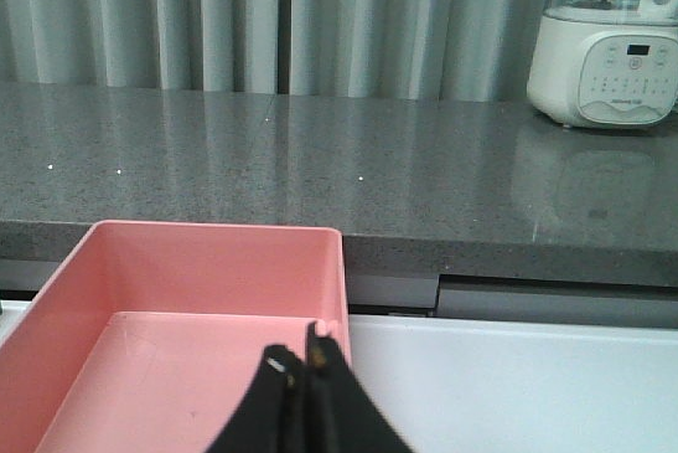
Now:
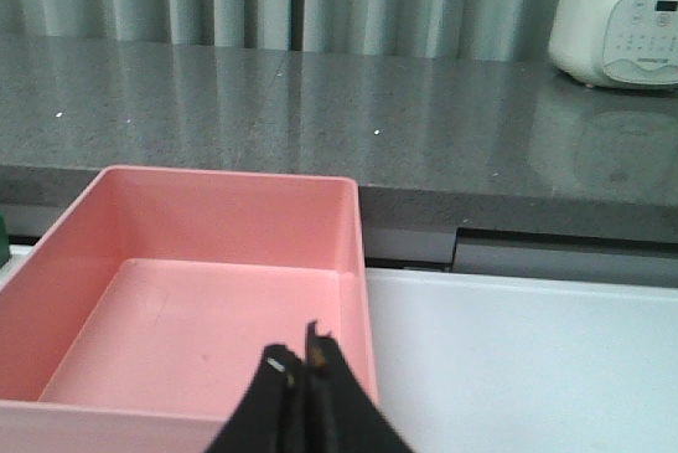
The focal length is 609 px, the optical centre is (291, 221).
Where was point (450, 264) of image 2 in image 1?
[433, 310]
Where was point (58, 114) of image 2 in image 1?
[50, 166]
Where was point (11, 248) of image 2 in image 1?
[2, 304]
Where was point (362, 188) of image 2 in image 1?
[346, 237]
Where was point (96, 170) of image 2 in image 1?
[86, 225]
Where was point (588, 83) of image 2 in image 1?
[565, 124]
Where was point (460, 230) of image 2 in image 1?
[442, 276]
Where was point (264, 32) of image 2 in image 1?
[252, 76]
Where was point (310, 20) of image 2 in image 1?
[296, 63]
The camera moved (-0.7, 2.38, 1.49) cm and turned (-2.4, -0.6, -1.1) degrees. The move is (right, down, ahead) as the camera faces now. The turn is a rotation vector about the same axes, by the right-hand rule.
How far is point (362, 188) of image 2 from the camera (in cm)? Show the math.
Match in image 1: (346, 237)
Lens distortion: small
With the camera's turn undone = (346, 237) rotated by (2.4, 0.6, 1.1) degrees = (352, 213)
Shift in y = 213 − 188 = 25 px
Pixels from centre = 213 − 221 = -8 px
Depth = (focal length × move down − pixels from centre × move ahead) ÷ shift = (609 × 2.38 − (-8) × 1.49) ÷ 25 = (1449.42 − (-11.92)) ÷ 25 = 1461.34 ÷ 25 = 58.5 cm
